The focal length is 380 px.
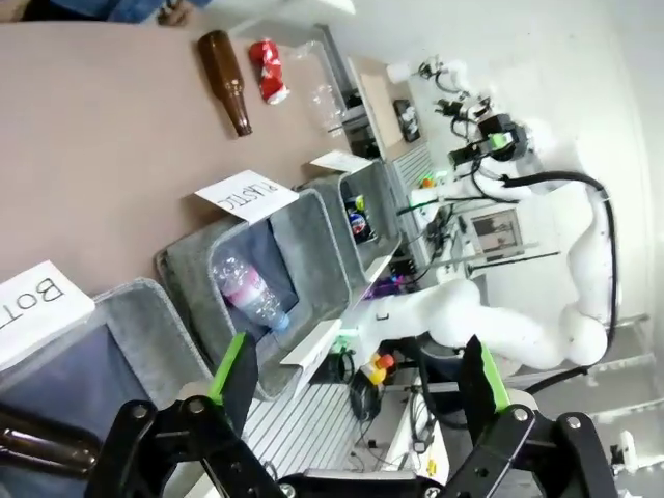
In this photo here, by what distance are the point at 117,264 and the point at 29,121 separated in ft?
0.655

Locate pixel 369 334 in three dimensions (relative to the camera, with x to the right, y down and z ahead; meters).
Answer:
(0.109, 0.182, 0.866)

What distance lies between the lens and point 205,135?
1.796 feet

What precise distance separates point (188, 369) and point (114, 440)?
0.318m

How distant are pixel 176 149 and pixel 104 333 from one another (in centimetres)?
27.6

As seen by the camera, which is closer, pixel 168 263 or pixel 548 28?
pixel 168 263

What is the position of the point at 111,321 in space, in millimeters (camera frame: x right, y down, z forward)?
(-226, 68, 354)

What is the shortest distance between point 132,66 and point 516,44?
2594 millimetres

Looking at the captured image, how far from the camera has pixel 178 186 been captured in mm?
494

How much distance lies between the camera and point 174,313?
34.6 cm

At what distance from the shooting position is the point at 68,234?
345mm

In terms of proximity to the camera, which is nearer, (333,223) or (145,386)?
(145,386)

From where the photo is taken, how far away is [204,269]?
15.70 inches

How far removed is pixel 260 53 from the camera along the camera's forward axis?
0.646 meters

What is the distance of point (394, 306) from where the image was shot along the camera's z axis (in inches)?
32.87

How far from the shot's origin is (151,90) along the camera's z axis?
17.97 inches

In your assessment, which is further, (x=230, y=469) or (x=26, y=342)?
(x=26, y=342)

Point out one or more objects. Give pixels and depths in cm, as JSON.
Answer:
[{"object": "red can", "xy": [268, 71], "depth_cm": 65.6}]
